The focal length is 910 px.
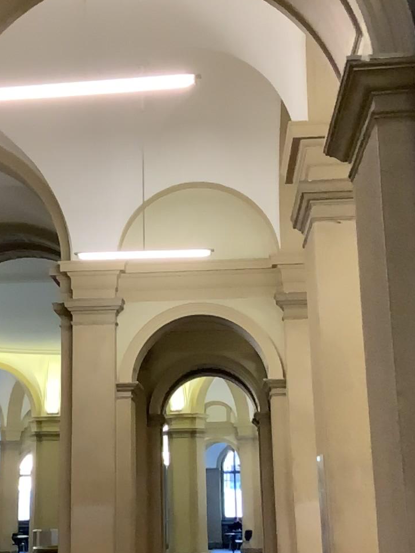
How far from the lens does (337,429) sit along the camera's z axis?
12.8 ft

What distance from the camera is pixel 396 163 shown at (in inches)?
128

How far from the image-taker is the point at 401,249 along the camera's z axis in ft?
10.5

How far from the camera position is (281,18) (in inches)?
157

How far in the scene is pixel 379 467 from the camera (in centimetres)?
312

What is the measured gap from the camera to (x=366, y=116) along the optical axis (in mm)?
3222

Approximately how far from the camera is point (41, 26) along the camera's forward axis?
420 cm
